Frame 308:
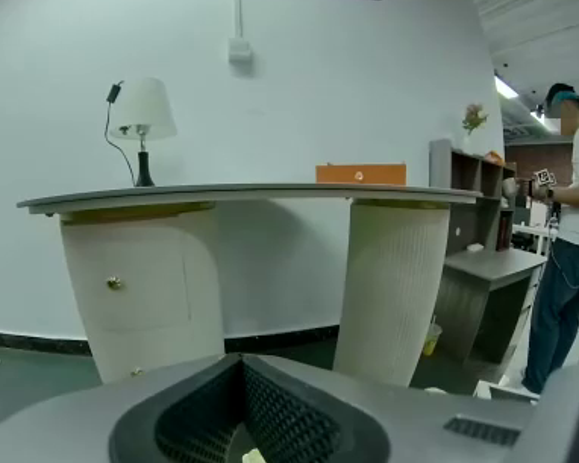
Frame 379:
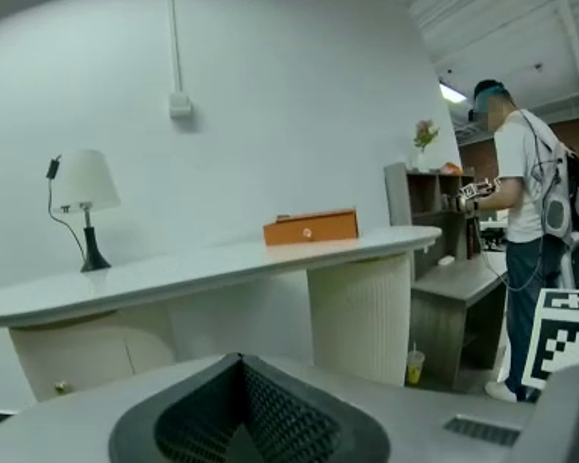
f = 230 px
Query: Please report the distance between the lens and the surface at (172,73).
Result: roughly 77.8cm
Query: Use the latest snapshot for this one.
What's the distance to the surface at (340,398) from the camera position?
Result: roughly 6.9cm
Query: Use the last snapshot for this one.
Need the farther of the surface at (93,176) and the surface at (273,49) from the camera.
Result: the surface at (273,49)
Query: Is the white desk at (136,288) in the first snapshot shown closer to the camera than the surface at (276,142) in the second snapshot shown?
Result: yes
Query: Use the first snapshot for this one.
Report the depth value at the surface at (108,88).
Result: roughly 64.6cm
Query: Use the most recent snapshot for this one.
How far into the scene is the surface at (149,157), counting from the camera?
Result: roughly 74.4cm
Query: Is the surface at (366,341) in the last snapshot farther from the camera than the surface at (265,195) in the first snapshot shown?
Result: yes
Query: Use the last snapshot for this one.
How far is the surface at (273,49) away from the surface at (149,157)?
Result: roughly 80.3cm
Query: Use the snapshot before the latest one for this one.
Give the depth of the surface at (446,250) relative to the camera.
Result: roughly 123.4cm
